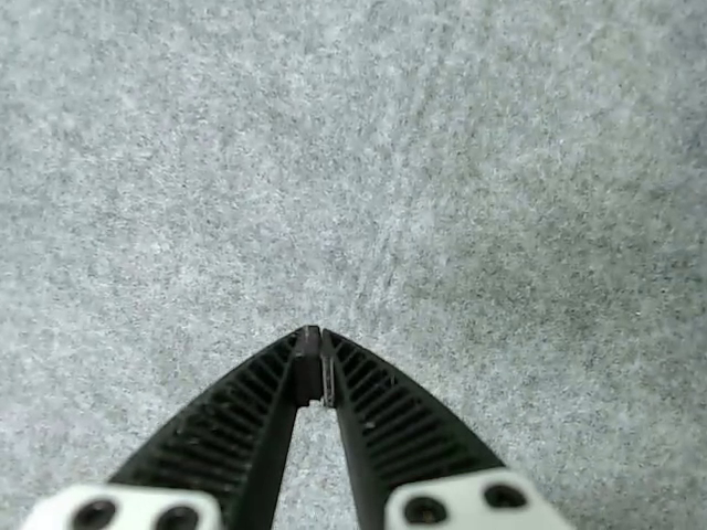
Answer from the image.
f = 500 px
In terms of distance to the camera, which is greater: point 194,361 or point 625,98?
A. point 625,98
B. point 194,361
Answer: B.
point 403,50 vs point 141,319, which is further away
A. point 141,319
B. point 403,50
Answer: A.
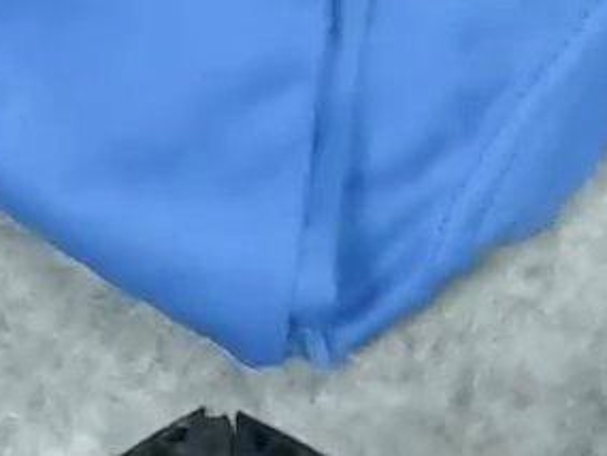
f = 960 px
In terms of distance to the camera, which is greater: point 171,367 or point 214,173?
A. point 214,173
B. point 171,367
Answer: B.
